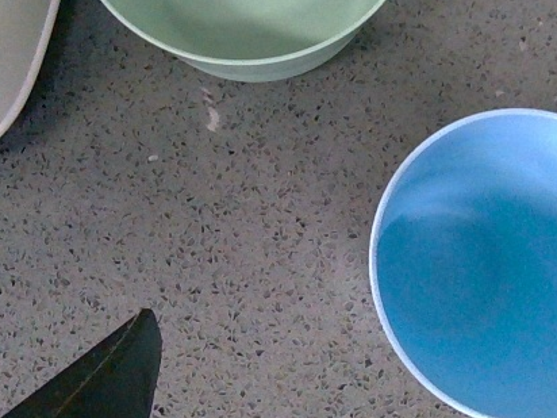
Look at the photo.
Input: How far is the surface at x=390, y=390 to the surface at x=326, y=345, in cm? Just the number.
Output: 2.9
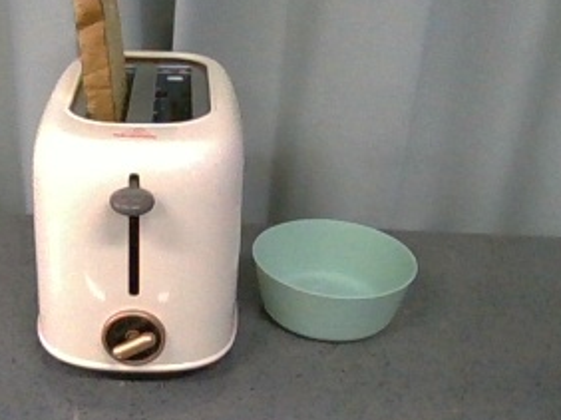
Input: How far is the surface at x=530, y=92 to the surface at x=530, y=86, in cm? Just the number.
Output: 0.6
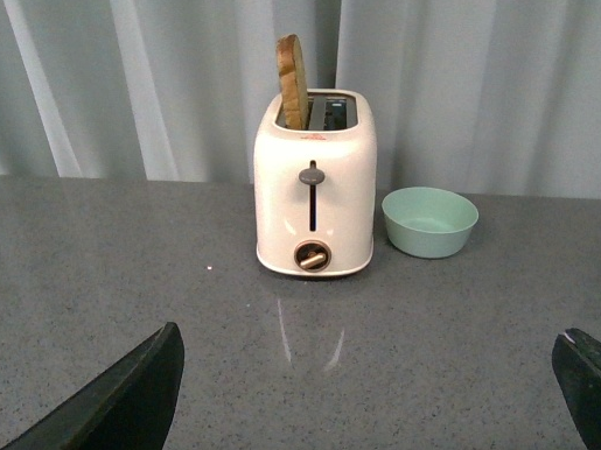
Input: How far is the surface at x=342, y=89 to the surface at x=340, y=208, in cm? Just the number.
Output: 24.8
